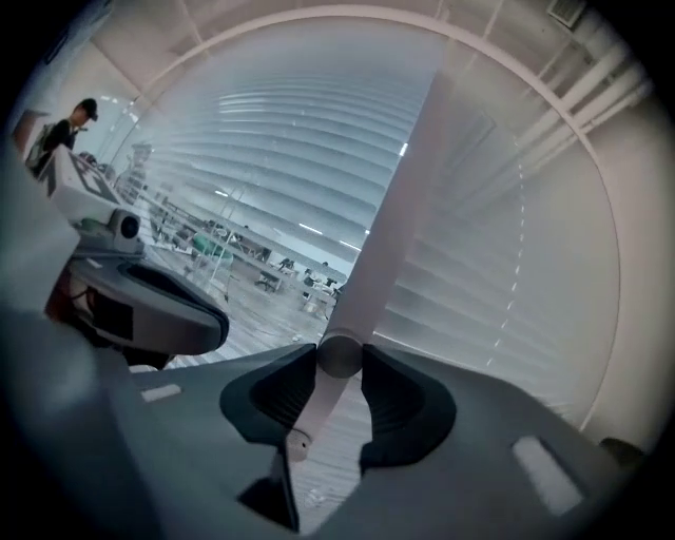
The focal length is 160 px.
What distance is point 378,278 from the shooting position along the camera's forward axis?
11.9 centimetres

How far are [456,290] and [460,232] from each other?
0.06 m

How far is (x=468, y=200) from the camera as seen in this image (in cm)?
13.6

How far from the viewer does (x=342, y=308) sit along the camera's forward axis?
111 mm

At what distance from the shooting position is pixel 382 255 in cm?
11.9

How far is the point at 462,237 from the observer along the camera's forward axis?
13.4 centimetres

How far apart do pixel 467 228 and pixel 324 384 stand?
19.1cm

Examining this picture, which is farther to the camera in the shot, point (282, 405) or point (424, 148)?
point (424, 148)

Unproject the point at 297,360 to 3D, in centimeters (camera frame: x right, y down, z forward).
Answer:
(-2.3, 5.2, 8.1)

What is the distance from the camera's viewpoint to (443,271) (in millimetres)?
131

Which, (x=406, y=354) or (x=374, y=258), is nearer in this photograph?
(x=406, y=354)

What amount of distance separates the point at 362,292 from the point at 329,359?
0.170ft

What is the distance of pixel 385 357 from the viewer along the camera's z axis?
0.08 m

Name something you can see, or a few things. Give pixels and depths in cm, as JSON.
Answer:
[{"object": "pale tilt wand", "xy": [385, 244], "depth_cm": 12.0}]

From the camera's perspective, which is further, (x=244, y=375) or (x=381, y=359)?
(x=381, y=359)

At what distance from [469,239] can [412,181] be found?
0.08 metres

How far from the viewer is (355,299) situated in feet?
0.37

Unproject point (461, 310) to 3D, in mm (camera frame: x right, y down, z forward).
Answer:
(118, 42, 129)
